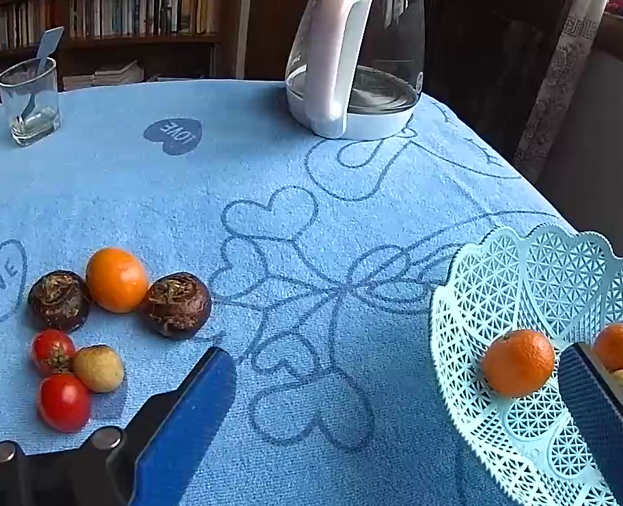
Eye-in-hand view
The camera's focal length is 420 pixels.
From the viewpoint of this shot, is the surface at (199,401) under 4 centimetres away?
No
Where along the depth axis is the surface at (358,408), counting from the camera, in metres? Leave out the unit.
0.202
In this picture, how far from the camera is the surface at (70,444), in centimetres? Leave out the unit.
16.9
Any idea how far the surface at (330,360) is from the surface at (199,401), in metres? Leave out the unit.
0.133
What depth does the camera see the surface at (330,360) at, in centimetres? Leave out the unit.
22.2
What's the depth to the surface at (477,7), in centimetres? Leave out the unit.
101.1
